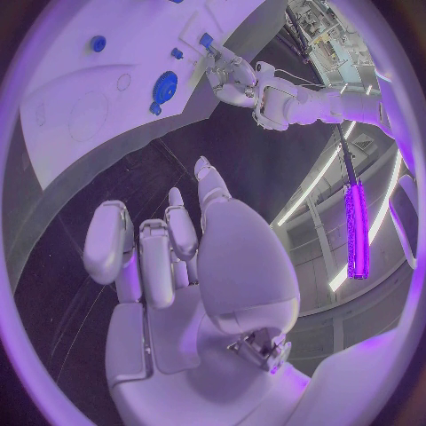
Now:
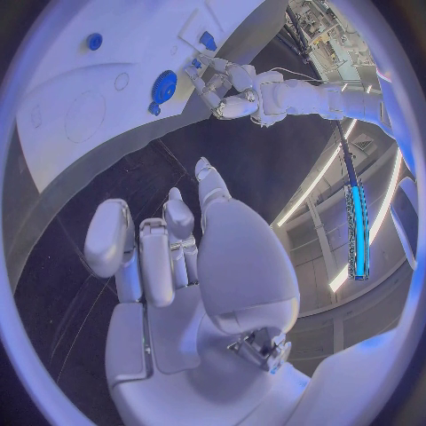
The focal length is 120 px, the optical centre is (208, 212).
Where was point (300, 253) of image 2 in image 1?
[300, 253]
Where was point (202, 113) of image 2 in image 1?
[202, 112]
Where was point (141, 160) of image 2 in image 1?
[142, 159]
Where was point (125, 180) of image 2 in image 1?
[126, 179]
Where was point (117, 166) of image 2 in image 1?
[118, 165]
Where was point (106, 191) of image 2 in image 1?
[107, 190]
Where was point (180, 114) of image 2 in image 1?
[180, 113]
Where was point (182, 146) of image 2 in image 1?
[182, 146]
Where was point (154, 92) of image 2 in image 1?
[155, 92]
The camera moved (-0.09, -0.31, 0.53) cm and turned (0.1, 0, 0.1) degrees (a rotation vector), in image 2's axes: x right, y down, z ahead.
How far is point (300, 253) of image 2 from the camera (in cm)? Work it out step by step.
Same point in image 1: (300, 253)
Lens distortion: too large to triangulate
Estimated depth ≈ 211.5 cm
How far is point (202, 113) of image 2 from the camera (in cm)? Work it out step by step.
Same point in image 1: (202, 112)
Lens distortion: too large to triangulate
Estimated depth ≈ 51.2 cm
